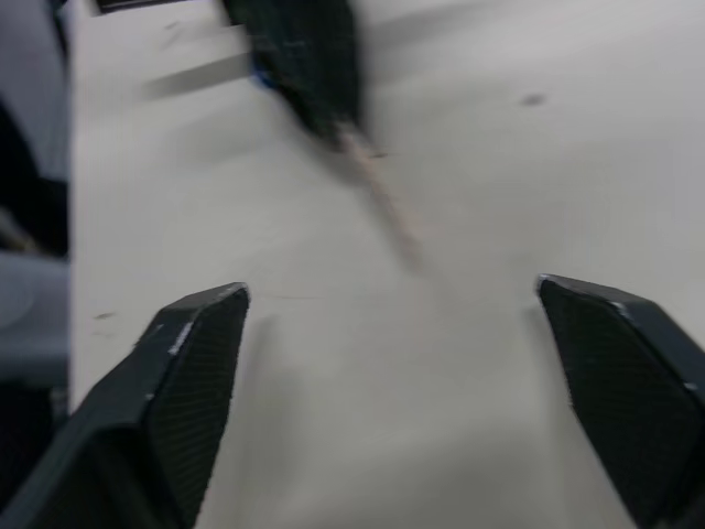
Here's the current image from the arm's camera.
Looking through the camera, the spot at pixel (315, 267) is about 123mm away.
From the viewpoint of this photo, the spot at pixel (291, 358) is 108mm away.
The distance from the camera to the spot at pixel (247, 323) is 114mm.
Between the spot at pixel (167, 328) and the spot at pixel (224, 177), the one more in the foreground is the spot at pixel (167, 328).
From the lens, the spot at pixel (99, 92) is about 175mm away.
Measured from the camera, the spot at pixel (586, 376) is 81mm away.
